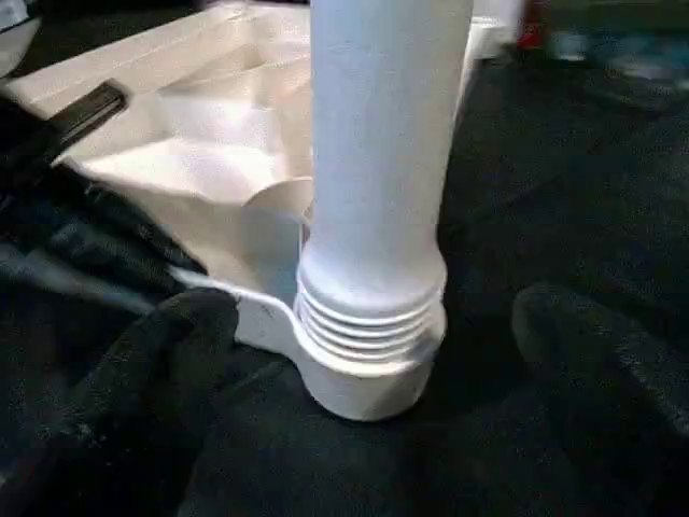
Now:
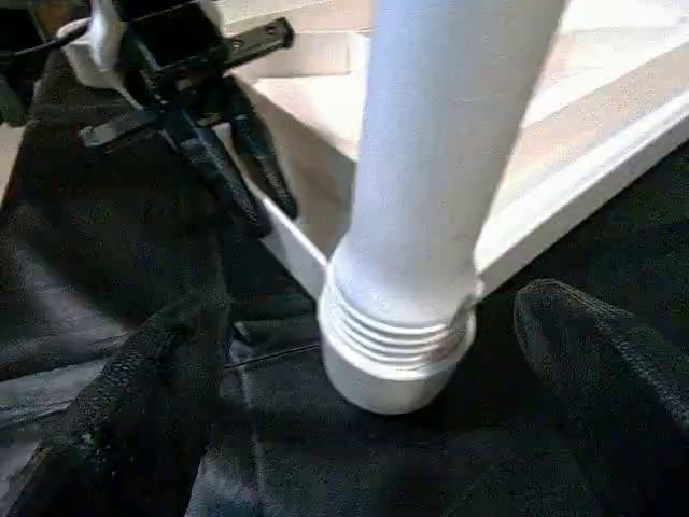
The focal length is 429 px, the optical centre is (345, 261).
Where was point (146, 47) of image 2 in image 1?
out of view
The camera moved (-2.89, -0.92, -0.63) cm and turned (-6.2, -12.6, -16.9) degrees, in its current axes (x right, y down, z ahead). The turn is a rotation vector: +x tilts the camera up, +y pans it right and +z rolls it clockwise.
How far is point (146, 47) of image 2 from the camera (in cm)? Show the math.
Same point in image 1: out of view, so can't triangulate
Depth by eye ≈ 18.1 cm
